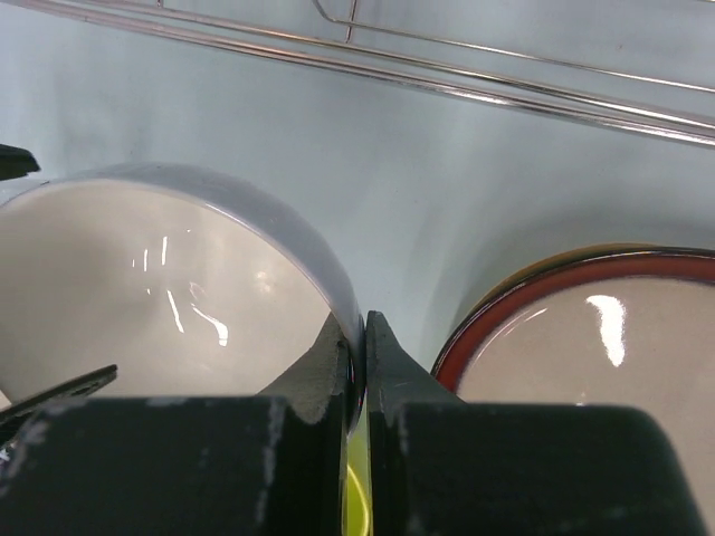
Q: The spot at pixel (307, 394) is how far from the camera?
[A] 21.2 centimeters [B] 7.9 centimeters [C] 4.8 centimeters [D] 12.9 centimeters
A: [B]
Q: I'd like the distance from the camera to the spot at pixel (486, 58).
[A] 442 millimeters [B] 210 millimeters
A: [B]
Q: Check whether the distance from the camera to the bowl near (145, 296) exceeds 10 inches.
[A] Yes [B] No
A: [B]
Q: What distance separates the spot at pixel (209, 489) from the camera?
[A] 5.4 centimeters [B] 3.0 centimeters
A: [B]
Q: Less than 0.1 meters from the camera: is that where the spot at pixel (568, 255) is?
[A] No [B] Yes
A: [A]
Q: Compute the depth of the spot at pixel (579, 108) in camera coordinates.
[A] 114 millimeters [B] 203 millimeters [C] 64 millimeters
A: [B]
